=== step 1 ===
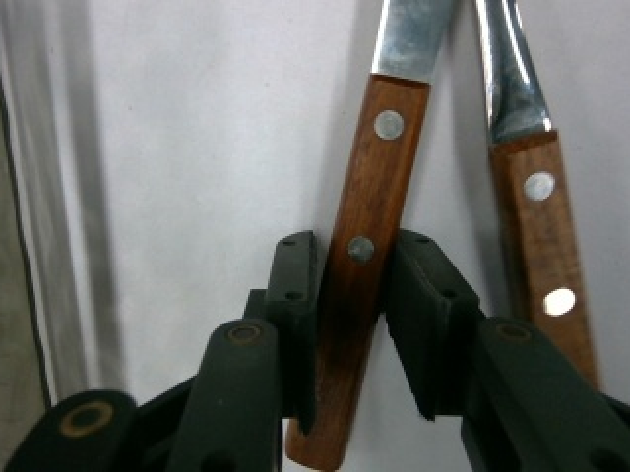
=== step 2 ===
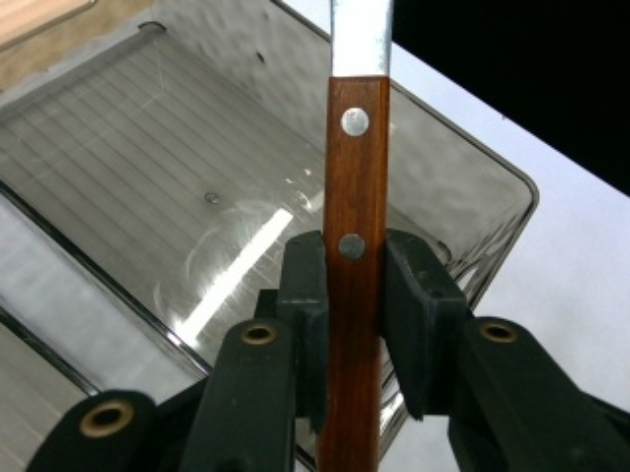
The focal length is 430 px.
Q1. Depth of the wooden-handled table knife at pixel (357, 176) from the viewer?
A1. around 8.1 cm

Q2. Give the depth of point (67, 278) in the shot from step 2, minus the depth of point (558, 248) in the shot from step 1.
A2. 11.9 cm

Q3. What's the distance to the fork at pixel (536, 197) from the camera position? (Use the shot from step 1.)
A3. around 9.1 cm

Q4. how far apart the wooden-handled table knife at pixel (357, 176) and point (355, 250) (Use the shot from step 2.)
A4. around 1.5 cm

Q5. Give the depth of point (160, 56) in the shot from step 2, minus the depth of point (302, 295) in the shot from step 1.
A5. 21.0 cm

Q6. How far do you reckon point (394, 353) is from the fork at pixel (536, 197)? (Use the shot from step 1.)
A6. around 5.1 cm

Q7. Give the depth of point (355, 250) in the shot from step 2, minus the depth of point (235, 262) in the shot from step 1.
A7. -2.4 cm

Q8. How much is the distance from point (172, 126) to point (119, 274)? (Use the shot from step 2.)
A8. around 9.8 cm

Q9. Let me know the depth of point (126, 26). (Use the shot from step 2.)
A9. around 27.9 cm

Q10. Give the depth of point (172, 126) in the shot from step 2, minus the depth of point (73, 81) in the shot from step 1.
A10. 15.4 cm

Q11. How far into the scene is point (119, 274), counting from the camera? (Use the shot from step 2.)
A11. around 21.4 cm

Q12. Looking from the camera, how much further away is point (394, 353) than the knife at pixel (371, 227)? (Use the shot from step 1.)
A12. around 2.5 cm

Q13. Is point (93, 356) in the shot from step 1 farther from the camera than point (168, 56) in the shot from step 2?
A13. no

